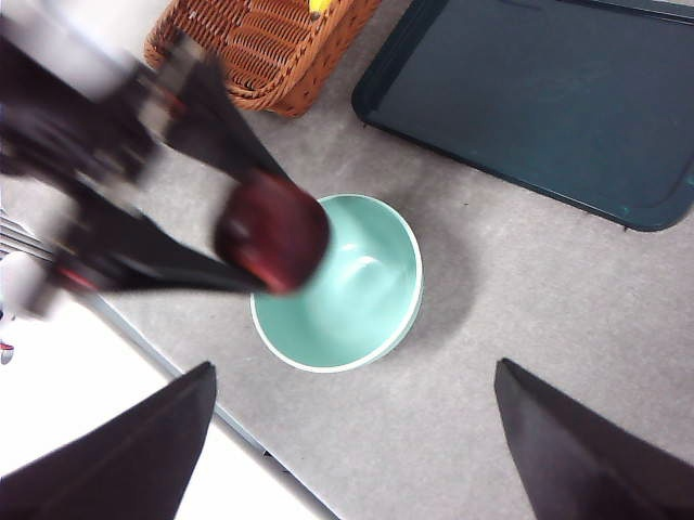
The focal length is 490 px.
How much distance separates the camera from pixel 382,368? Approximately 34.0 cm.
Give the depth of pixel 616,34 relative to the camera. The camera is 35.6 cm from pixel 616,34.
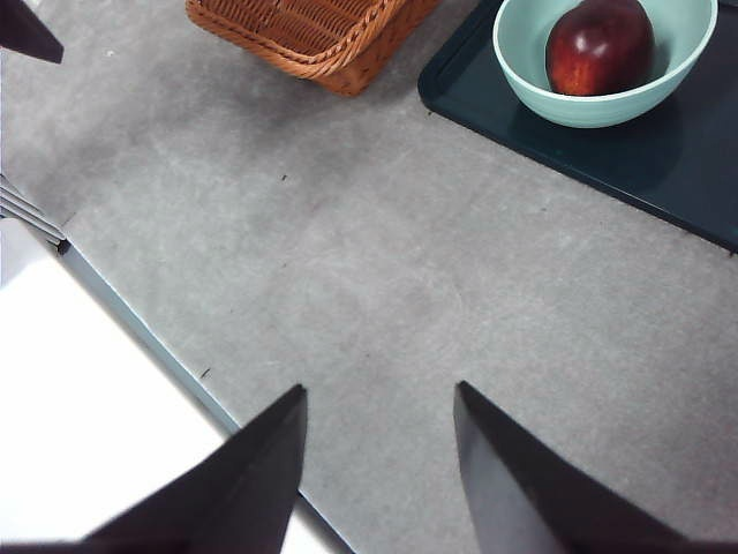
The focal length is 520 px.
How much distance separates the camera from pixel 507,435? Approximately 9.4 cm.
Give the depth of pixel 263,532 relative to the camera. The camera is 9.1 cm from pixel 263,532.
